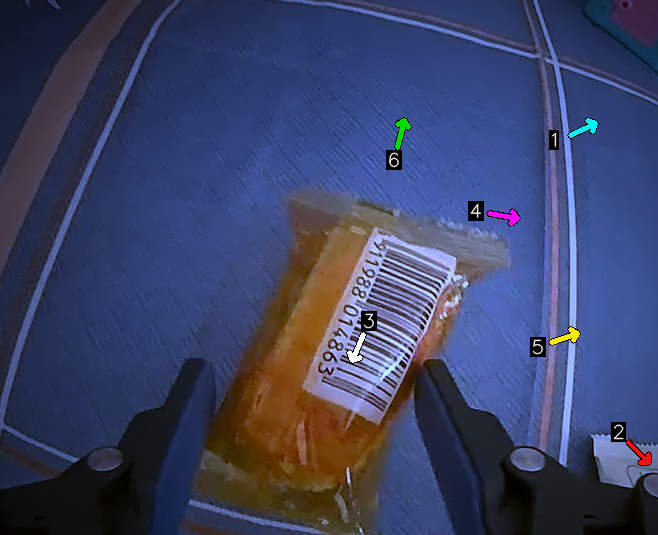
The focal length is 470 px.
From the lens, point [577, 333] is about 6.4 inches away.
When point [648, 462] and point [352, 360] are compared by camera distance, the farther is point [648, 462].
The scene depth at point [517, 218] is 7.0 inches.
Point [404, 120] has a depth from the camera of 7.5 inches.
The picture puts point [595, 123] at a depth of 8.1 inches.
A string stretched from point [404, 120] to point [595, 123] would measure 4.2 inches.
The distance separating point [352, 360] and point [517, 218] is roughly 4.3 inches.
